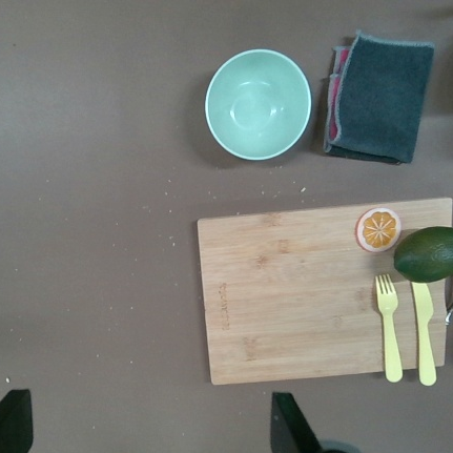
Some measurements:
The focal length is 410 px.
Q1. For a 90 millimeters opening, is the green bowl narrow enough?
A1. nope

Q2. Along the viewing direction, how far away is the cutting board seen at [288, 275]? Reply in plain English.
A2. Looking through the camera, the cutting board seen at [288, 275] is about 541 millimeters away.

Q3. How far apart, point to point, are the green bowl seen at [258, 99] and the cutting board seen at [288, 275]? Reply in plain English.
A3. The real-world distance between the green bowl seen at [258, 99] and the cutting board seen at [288, 275] is approximately 228 millimeters.

